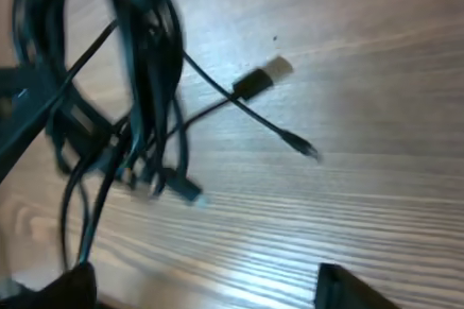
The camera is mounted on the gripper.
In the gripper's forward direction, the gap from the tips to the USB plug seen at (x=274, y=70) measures 26.2 centimetres.
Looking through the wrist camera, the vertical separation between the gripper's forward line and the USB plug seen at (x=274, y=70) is 0.7 centimetres up.
